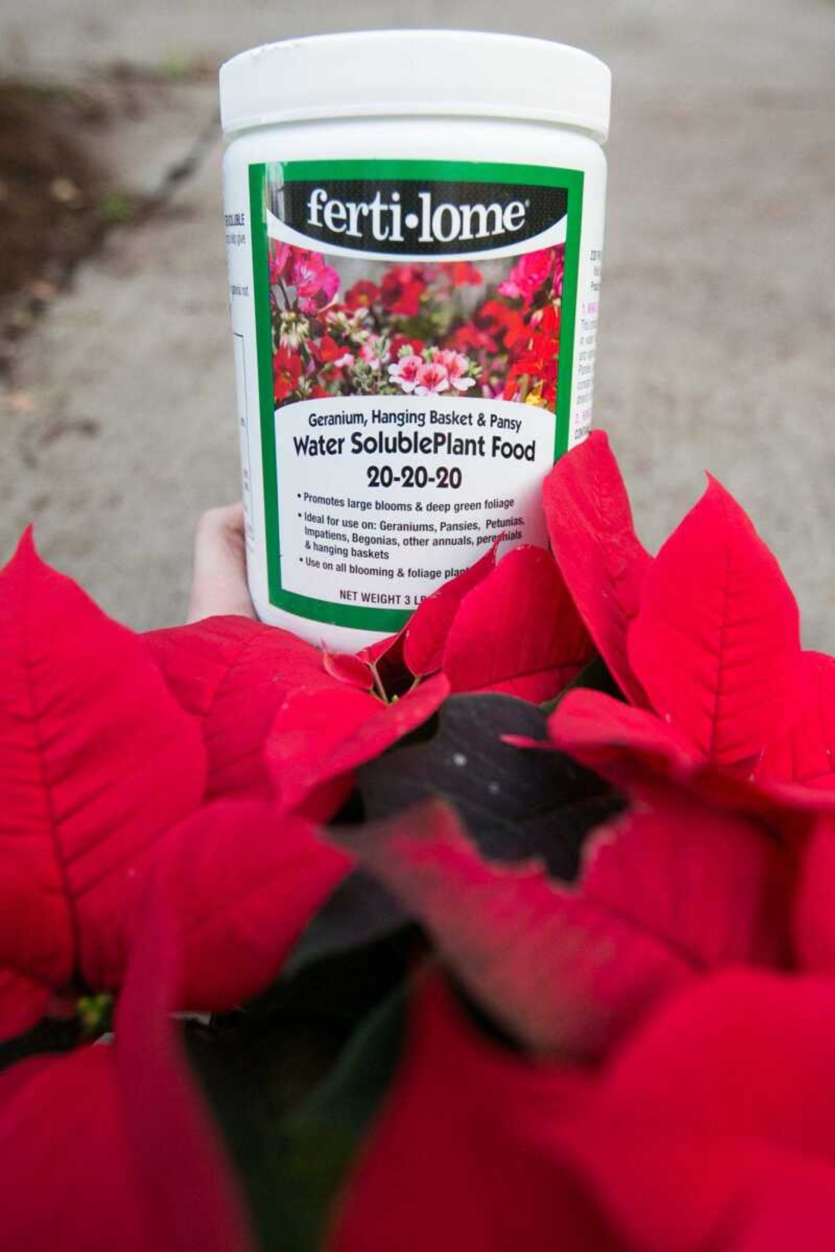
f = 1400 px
Between the white container lid and the white plastic container, the physically larger object is the white plastic container.
End to end, the red bract at column 597, row 924 spans about 91 millimeters.
From where the picture was taken, the red bract at column 597, row 924 is about 287 millimeters away.
The segment joining the red bract at column 597, row 924 and the white plastic container at column 406, row 306 has a length of 227 millimeters.
From the image, the width of the white plastic container is estimated at 117 millimeters.
